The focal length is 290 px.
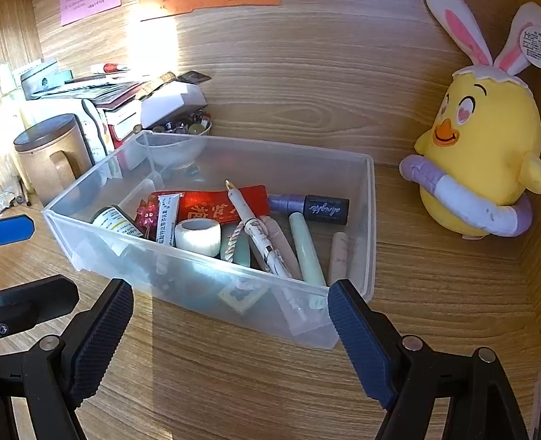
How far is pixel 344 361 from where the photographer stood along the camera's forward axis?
0.607 ft

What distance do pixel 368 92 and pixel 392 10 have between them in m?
0.12

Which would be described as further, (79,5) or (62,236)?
(79,5)

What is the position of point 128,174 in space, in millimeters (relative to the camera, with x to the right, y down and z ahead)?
(-157, -50, 292)

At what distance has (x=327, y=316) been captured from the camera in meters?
0.16

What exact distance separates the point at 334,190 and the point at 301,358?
164mm

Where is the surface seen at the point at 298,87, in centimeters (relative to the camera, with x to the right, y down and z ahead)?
(4.0, -17.1, 35.0)

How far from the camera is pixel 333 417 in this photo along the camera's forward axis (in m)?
0.15

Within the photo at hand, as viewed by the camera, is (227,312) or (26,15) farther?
(26,15)

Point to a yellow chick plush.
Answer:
(483, 152)

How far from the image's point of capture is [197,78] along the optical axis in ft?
1.15

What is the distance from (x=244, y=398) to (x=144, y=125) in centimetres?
33.7

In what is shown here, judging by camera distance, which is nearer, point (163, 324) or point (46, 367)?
point (46, 367)

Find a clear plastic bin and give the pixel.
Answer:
(368, 227)

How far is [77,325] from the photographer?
7.4 cm

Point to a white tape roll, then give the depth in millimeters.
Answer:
(197, 237), 223 millimeters

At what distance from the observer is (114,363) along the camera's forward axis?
17.5cm

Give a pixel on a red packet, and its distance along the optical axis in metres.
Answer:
(225,204), 0.280 metres

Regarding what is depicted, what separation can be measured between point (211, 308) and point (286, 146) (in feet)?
0.53

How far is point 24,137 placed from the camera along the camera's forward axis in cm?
24.3

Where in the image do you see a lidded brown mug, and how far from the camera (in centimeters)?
[54, 156], 24.7 centimeters

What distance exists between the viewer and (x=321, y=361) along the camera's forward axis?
0.19m
